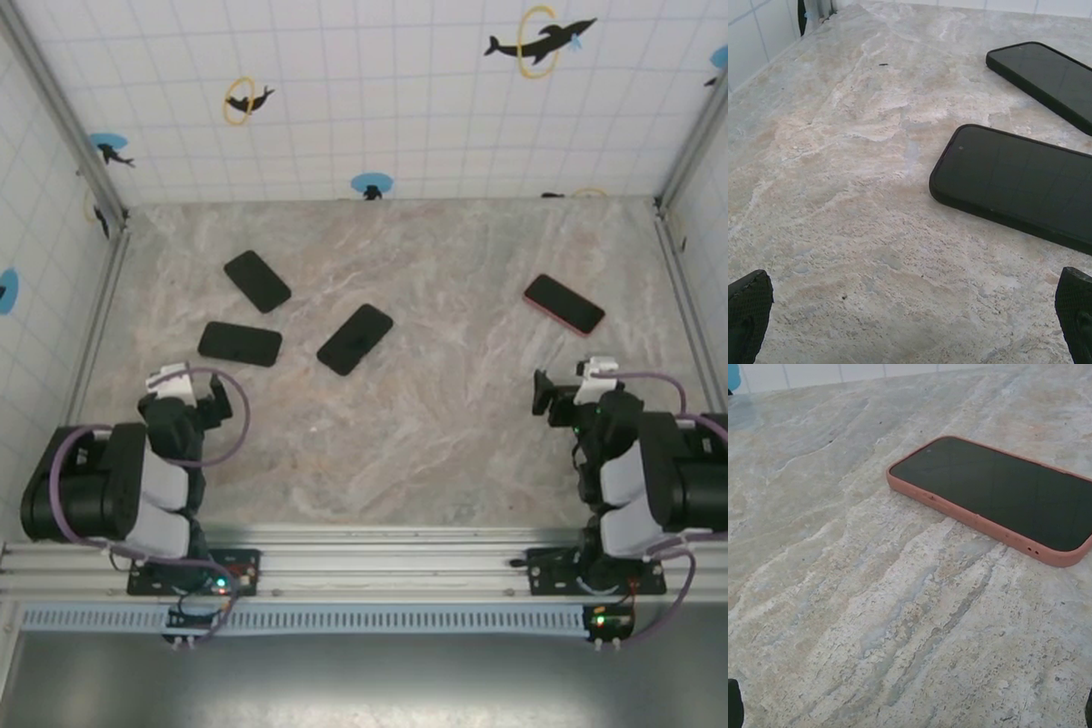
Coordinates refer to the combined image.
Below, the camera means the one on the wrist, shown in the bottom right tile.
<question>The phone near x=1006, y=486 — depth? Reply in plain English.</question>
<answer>The range from the camera to the phone near x=1006, y=486 is 22.8 cm.</answer>
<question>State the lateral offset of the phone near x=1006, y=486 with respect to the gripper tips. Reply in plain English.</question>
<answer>Centering the tool tip on the phone near x=1006, y=486 calls for a sideways translation of 5.9 cm to the right.</answer>
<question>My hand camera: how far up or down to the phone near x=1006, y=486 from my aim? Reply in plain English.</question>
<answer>The tool-frame vertical offset from the gripper line to the phone near x=1006, y=486 comes out to 2.0 cm up.</answer>
